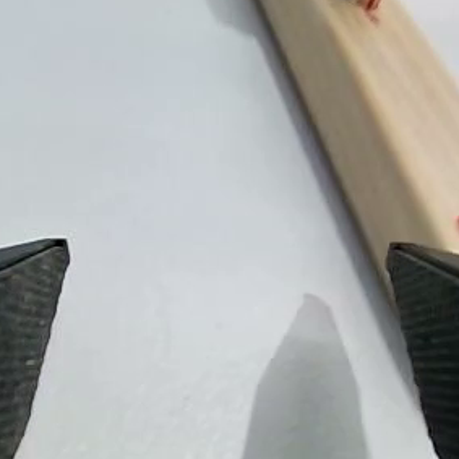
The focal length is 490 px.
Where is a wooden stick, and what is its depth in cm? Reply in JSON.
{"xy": [424, 175], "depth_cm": 11.0}
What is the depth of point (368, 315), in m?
0.11
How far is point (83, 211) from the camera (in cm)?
10.9
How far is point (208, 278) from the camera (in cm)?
10.7
